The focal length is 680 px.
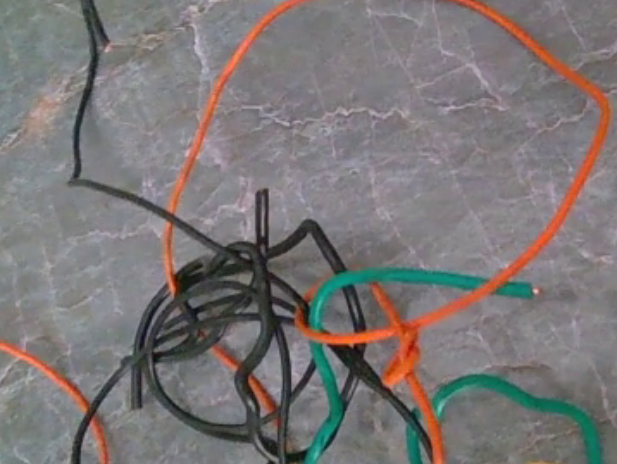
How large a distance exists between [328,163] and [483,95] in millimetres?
43

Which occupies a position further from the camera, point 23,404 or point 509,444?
point 23,404

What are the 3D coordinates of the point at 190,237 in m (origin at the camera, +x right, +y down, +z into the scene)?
(-0.032, 0.002, 0.195)

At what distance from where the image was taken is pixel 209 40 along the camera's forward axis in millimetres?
200

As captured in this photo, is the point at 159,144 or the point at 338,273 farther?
the point at 159,144

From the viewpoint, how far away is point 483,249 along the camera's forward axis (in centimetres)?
15.3

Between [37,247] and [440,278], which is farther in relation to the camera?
[37,247]

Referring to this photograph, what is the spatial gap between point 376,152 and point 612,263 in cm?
6.3

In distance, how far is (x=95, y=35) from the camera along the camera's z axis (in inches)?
8.73

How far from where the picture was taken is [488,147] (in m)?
0.156

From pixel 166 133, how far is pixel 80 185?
35 millimetres

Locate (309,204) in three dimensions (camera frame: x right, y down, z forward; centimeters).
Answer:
(0.1, -0.7, 17.7)

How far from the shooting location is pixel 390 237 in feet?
0.542

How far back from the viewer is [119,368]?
200 millimetres

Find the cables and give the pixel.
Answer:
[349,333]

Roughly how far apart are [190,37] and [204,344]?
0.089m

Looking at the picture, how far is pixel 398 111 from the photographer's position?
0.168 m

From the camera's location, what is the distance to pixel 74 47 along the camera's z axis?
226mm
